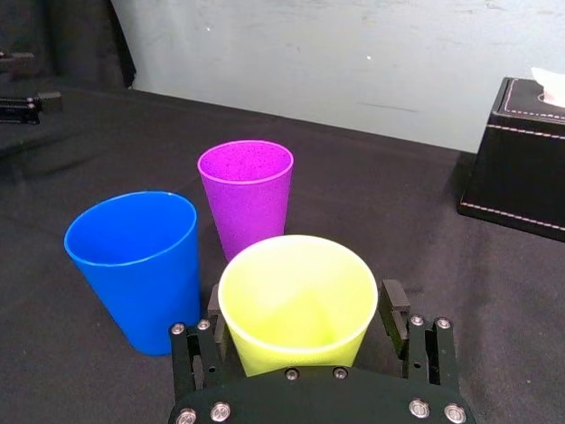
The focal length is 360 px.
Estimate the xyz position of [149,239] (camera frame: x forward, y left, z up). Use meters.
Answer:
(0.220, 0.082, -0.017)

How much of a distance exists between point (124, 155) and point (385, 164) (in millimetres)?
315

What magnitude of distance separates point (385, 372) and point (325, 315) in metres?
0.053

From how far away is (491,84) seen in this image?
60.4 centimetres

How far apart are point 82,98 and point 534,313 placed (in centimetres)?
71.6

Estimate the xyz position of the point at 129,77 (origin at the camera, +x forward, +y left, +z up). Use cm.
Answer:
(92.7, 39.7, 35.0)

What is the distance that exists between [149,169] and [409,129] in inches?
20.57

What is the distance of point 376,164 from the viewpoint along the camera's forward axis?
40.8cm

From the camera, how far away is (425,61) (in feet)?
2.098

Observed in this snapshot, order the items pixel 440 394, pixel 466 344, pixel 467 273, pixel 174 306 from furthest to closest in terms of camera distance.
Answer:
1. pixel 467 273
2. pixel 466 344
3. pixel 174 306
4. pixel 440 394

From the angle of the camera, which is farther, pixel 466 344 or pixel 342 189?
pixel 342 189

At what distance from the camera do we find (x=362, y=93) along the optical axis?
730mm

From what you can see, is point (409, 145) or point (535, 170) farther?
point (409, 145)

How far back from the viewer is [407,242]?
293mm

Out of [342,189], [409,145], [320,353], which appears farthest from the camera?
[409,145]

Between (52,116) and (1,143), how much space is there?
0.106 meters

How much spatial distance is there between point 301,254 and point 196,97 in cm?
89.4

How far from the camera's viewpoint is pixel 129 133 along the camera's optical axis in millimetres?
495

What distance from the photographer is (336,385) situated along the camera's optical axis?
11.7 cm

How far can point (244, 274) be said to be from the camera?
16.9cm

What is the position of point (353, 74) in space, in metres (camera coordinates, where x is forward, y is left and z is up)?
(0.720, -0.144, 0.277)

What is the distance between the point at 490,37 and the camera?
574mm
